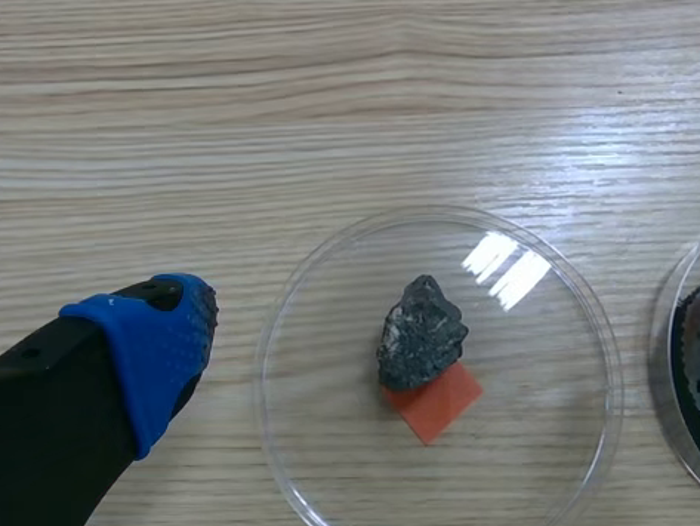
The distance between the lens and the spot at pixel (x=318, y=215) is 0.167 m.
The image puts the spot at pixel (x=561, y=77) at a depth of 0.174 m.
Between the spot at pixel (x=318, y=215) and the spot at pixel (x=561, y=77), the distance is 0.084 m.
The distance from the camera to the spot at pixel (x=310, y=442) is 0.151 m.
The spot at pixel (x=191, y=203) has a depth from the camera of 0.171 m.
Along the camera's viewing axis, the spot at pixel (x=616, y=178) is 0.165 m out.
The Euclidean distance from the spot at pixel (x=71, y=137) to the spot at pixel (x=462, y=297) measures 0.124 m.
The spot at pixel (x=71, y=137) is at a depth of 0.179 m.
